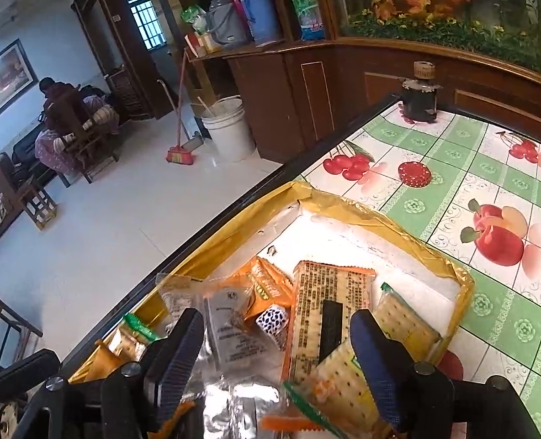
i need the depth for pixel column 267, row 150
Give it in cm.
173.9
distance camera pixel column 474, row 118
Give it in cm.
35.4
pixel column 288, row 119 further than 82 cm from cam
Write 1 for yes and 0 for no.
1
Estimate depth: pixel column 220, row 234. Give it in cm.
23.4
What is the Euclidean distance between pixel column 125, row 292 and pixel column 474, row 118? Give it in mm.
1571
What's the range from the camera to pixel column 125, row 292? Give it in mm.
1322
